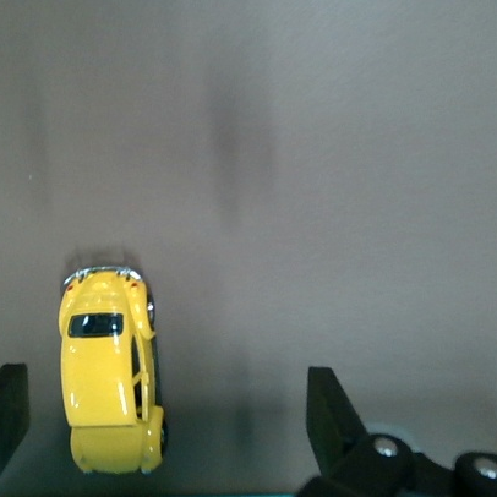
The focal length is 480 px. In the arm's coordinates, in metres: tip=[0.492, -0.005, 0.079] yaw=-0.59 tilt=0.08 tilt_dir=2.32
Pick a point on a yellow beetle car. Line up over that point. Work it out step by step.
Yellow beetle car: at (115, 414)
Spot straight below the gripper: (193, 302)
Offset right in the image ~ -0.033 m
Offset up in the image ~ -0.041 m
Image right, in the arm's axes = (cos(yaw), sin(yaw)) = (cos(-0.59), sin(-0.59)) = (0.831, -0.556)
Image up, in the arm's axes = (-sin(yaw), cos(yaw)) = (0.556, 0.831)
Move = offset right * image right + offset up * image up = -0.033 * (0.831, -0.556) + (-0.041) * (0.556, 0.831) = (-0.050, -0.016) m
Target = tip + move = (0.492, -0.005) + (-0.050, -0.016) = (0.442, -0.021) m
Length of the move = sqrt((-0.050)**2 + (-0.016)**2) = 0.052 m
Already lined up (within 0.02 m)? 0.052 >= 0.02, so no
